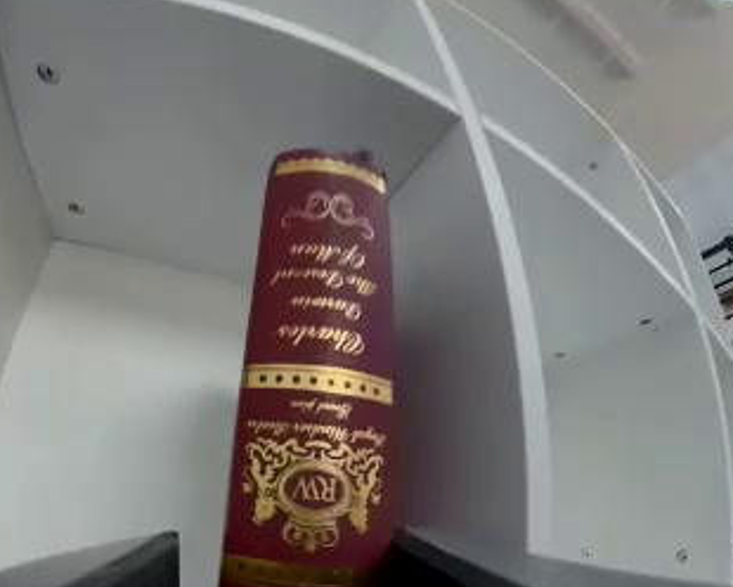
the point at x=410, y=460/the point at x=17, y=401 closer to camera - The point at x=410, y=460
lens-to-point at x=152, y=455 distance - 23.0 centimetres
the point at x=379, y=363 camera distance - 11.6 centimetres
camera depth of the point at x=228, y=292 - 33.4 centimetres
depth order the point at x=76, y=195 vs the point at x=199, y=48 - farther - The point at x=76, y=195
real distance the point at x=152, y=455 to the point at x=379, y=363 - 23.2 centimetres
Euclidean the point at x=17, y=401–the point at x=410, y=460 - 29.9 centimetres
